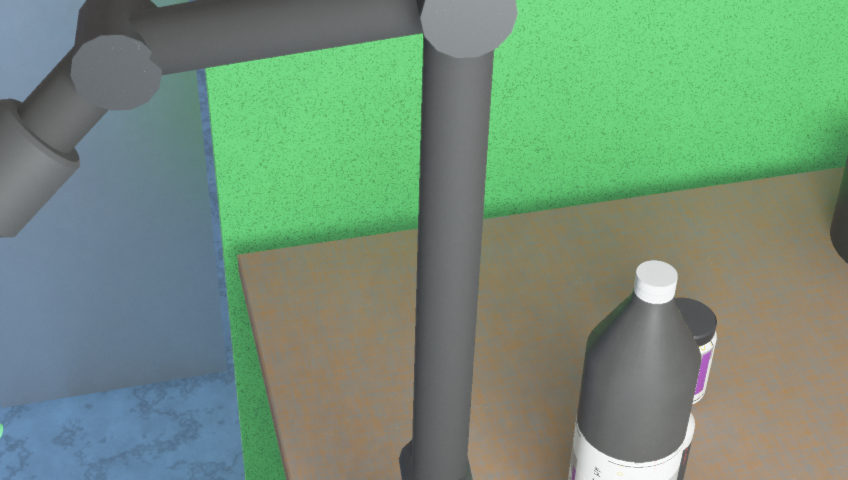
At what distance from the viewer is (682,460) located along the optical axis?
1163 millimetres

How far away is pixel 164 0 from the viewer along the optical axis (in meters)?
2.107

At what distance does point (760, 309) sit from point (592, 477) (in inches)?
16.77

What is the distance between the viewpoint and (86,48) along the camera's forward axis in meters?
0.783

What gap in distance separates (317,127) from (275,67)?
0.092 m

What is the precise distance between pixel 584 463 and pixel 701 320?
25.1cm

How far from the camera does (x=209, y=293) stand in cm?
250.4

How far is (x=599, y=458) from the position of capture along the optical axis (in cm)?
104.5

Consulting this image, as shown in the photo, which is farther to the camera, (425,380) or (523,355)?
(523,355)

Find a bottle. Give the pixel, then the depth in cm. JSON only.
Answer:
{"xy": [637, 386], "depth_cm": 98.4}

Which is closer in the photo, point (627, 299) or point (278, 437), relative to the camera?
point (627, 299)

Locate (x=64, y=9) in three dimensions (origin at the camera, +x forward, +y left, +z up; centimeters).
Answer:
(207.4, 56.2, 36.0)

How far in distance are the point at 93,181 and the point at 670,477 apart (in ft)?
4.826

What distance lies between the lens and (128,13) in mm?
802

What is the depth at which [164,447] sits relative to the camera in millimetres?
2487

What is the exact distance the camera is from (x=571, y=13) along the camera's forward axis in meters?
1.440

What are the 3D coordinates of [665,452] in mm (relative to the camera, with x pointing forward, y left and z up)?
(1033, -188, -165)

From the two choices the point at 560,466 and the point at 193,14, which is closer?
the point at 193,14
